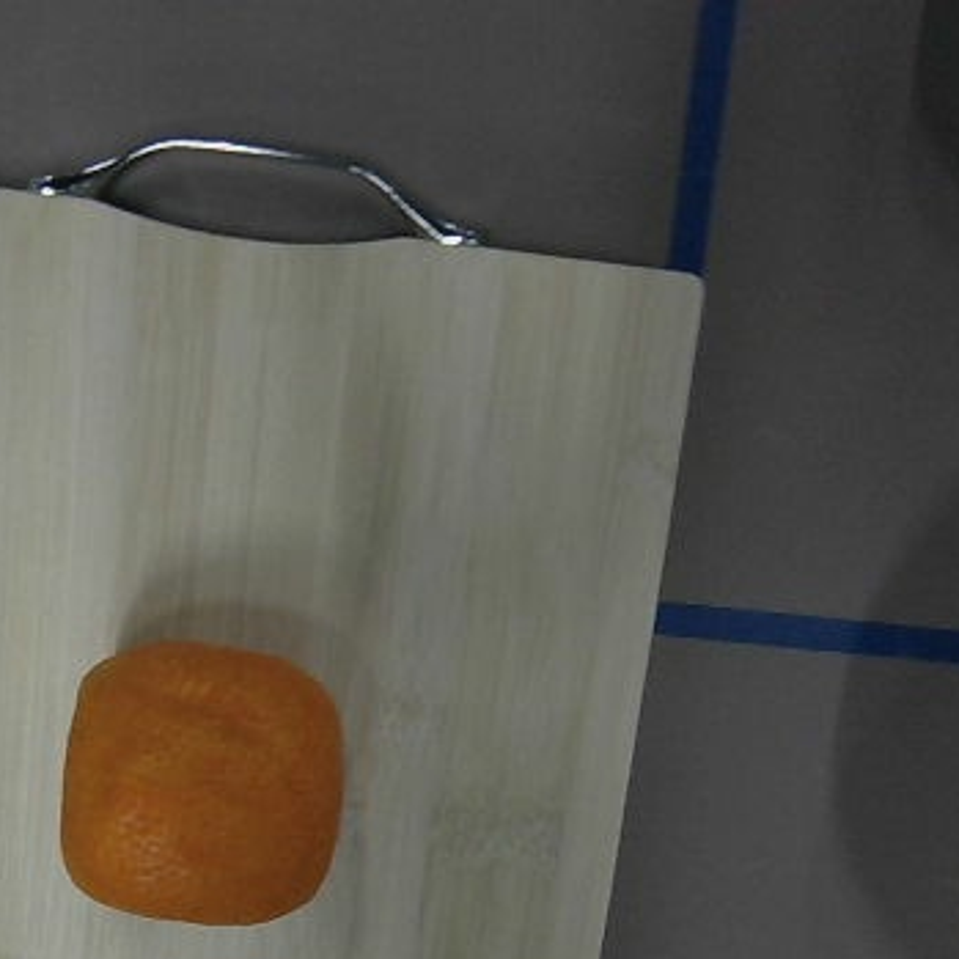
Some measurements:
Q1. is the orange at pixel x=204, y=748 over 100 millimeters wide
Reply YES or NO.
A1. NO

